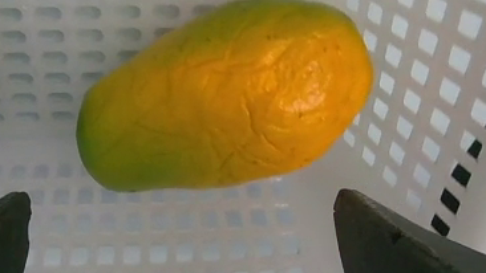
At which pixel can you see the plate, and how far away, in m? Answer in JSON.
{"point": null, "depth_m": null}
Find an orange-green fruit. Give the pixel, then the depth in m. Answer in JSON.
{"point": [225, 94], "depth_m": 0.16}
